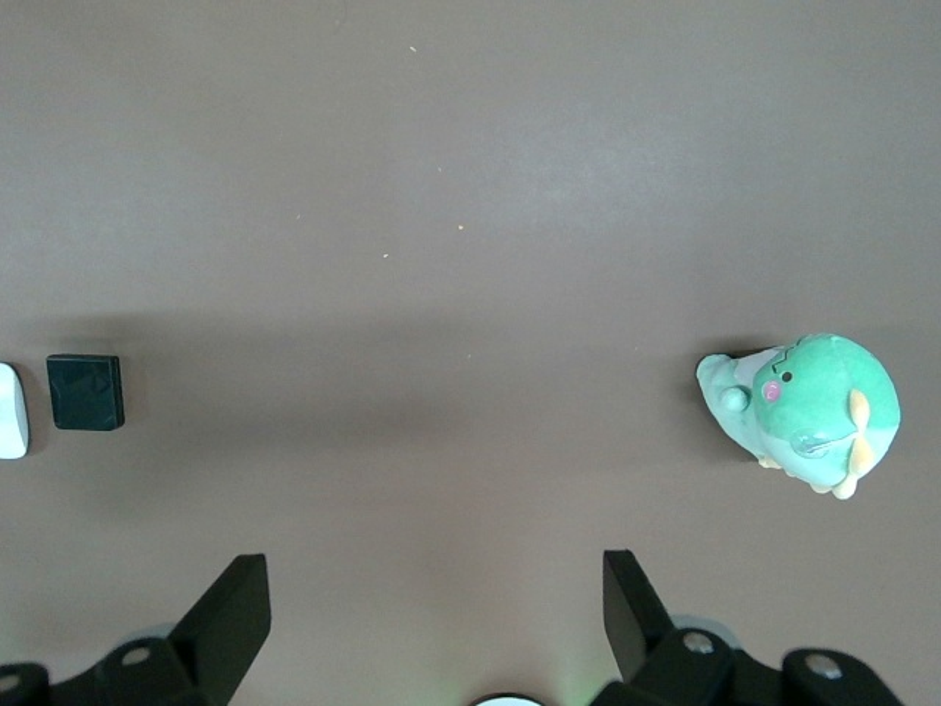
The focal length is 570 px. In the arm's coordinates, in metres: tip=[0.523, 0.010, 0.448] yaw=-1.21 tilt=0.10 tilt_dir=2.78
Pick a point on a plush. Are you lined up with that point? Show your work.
Plush: pixel (802, 408)
Going straight down, the gripper lands at: (487, 331)
Error right in the image ≈ 0.251 m
Error up in the image ≈ -0.036 m
Image right, in the arm's axes = (cos(yaw), sin(yaw)) = (cos(-1.21), sin(-1.21)) = (0.353, -0.936)
Image up, in the arm's axes = (-sin(yaw), cos(yaw)) = (0.936, 0.353)
Move = error right · image right + error up · image up = 0.251 · (0.353, -0.936) + (-0.036) · (0.936, 0.353) = (0.055, -0.248) m
Goal = tip + move = (0.523, 0.010) + (0.055, -0.248) = (0.578, -0.238) m
Distance to move = √(0.055² + (-0.248)²) = 0.254 m
Lined up (within 0.02 m)? 0.254 ≥ 0.02, so no
